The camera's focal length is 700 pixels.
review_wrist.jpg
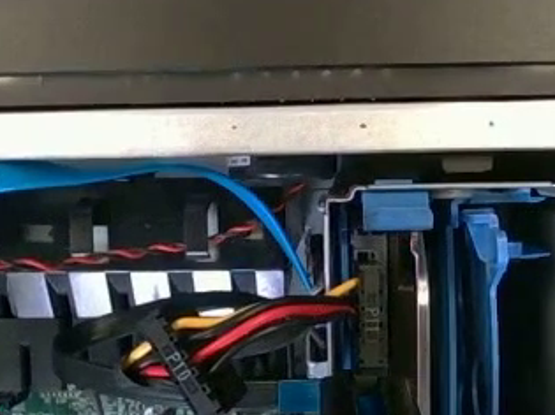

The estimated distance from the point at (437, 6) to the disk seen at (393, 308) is 7 cm.
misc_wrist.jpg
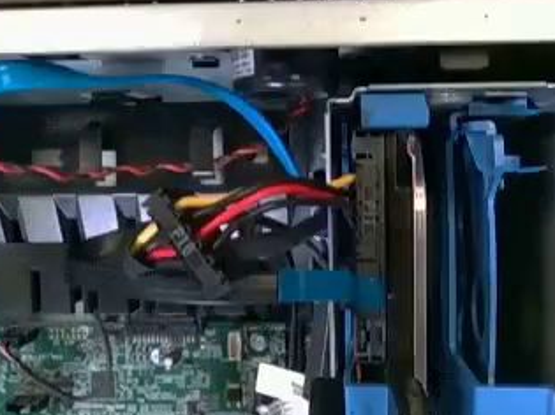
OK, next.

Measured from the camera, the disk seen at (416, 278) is 18 cm away.
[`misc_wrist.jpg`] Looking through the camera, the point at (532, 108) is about 19 cm away.
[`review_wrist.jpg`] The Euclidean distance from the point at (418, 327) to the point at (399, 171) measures 4 cm.
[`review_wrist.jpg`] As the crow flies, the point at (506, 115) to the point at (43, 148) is 10 cm.
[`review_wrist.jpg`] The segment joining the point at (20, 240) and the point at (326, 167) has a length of 11 cm.
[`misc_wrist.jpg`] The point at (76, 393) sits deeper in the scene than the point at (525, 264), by 12 cm.
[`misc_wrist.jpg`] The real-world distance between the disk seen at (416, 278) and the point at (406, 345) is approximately 2 cm.
